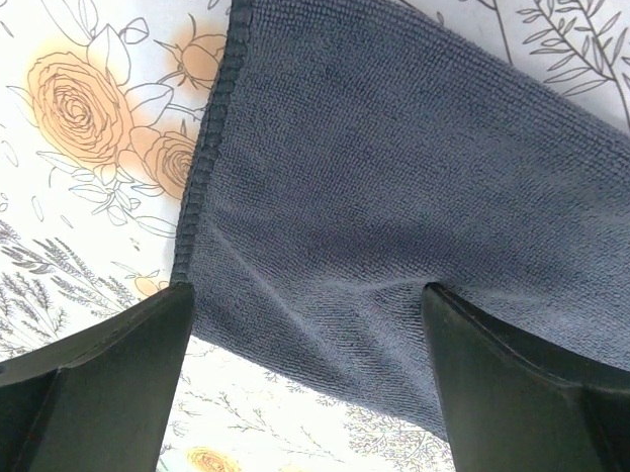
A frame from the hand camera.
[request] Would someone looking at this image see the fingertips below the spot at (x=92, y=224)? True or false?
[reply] true
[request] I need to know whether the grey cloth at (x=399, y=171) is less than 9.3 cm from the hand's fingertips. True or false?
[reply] true
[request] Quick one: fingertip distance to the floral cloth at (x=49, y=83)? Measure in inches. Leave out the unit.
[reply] 4.5
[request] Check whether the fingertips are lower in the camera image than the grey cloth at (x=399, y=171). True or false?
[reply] true
